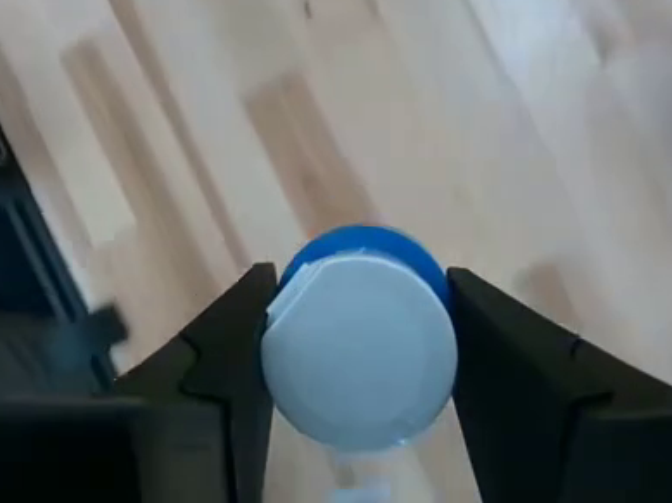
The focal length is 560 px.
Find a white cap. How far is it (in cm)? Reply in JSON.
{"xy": [360, 341], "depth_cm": 7.6}
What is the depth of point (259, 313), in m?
0.083
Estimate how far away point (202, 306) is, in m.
0.326
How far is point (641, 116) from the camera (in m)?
0.281
